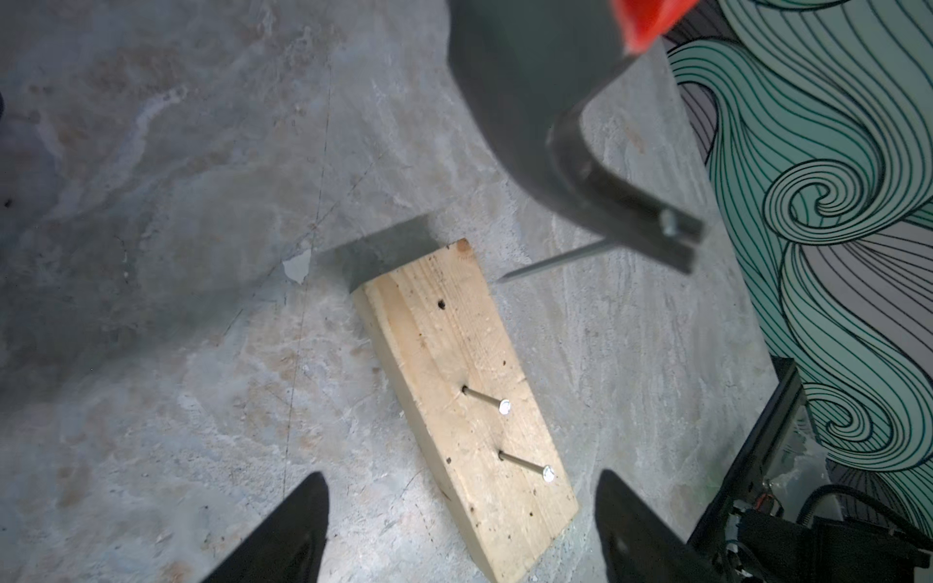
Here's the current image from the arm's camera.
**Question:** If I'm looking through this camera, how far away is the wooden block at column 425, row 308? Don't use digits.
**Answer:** twenty centimetres

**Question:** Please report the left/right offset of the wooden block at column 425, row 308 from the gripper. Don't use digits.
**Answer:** two centimetres to the left

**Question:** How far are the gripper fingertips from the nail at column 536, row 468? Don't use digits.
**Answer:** ten centimetres

